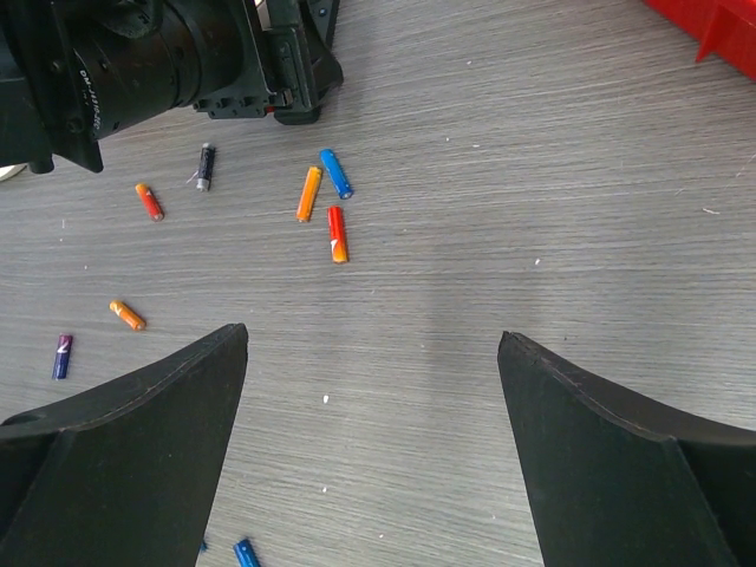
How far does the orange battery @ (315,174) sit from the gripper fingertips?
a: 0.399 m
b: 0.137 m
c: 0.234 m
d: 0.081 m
c
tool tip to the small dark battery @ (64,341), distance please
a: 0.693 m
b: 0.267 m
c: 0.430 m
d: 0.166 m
c
